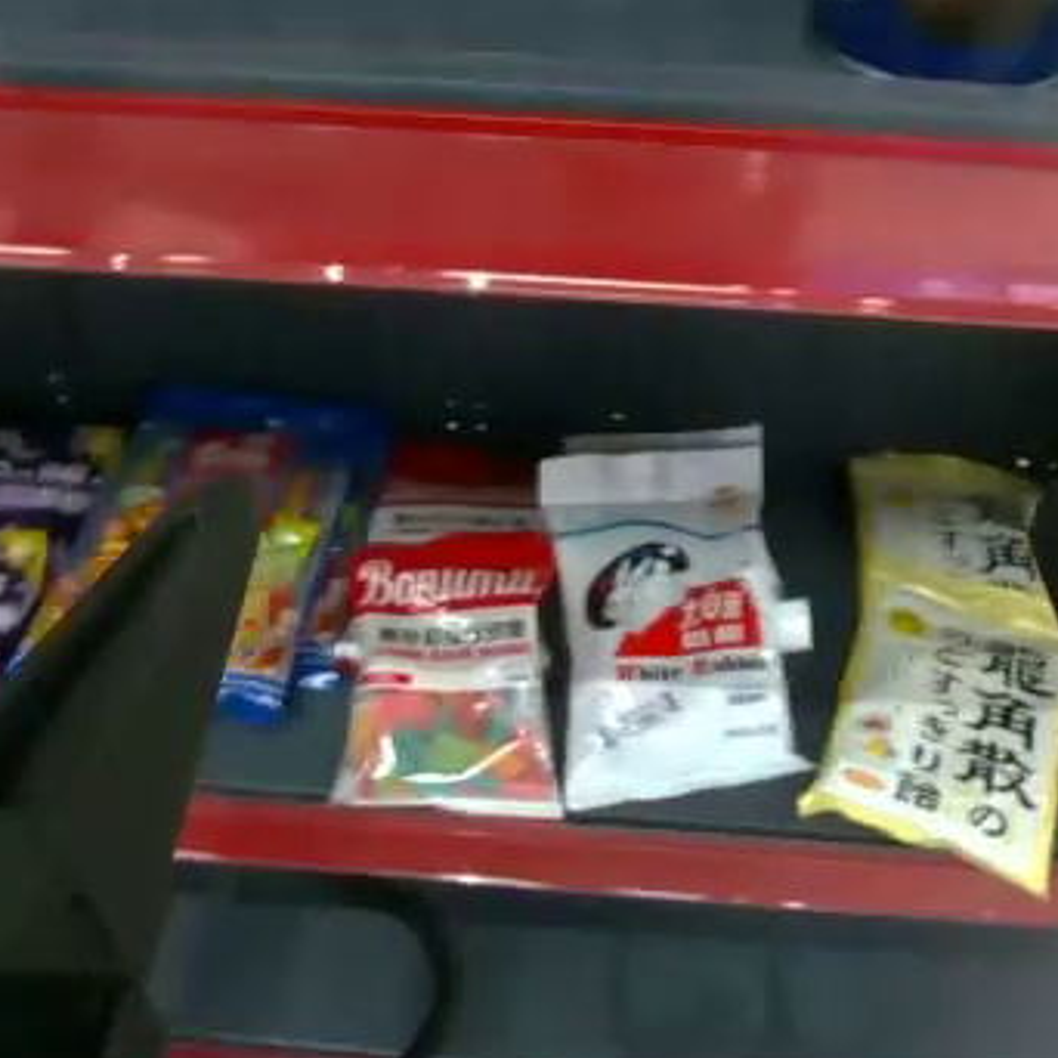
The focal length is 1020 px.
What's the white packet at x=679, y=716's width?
Around 5.0 in

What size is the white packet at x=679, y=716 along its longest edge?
Around 8.2 in

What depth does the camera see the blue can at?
Around 8.8 in

